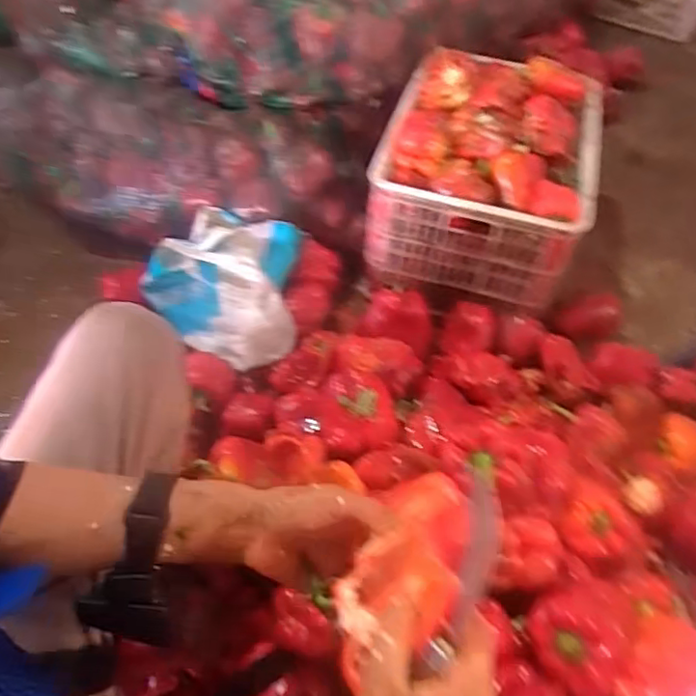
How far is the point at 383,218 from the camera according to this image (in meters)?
1.023

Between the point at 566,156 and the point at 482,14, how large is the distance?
0.474 meters

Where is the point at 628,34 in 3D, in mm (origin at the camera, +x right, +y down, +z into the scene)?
(926, -1034, 1958)

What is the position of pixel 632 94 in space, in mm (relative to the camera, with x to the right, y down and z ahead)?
(809, -722, 1691)

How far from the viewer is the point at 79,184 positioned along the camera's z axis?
1096 mm

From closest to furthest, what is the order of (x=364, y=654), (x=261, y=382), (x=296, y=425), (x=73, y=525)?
(x=364, y=654) → (x=73, y=525) → (x=296, y=425) → (x=261, y=382)

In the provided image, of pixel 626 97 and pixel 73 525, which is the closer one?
pixel 73 525

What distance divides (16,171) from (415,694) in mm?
1248

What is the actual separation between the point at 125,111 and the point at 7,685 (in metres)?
1.073

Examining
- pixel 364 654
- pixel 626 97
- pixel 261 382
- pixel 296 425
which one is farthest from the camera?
pixel 626 97

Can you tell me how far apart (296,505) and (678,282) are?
1.201m

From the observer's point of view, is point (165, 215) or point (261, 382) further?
point (165, 215)

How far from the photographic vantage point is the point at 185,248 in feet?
3.191

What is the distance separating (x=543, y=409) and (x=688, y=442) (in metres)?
0.221

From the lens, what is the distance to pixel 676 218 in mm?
1383

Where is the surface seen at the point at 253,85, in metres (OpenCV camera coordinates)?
(-0.180, -0.498, 1.137)

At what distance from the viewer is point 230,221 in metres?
1.050

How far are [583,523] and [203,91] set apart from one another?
1.048m

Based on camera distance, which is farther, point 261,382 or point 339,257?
point 339,257

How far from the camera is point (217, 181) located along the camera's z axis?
106.9 cm

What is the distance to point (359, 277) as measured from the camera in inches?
46.37

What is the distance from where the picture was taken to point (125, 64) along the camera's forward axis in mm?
1340

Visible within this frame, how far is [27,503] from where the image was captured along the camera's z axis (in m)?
0.402
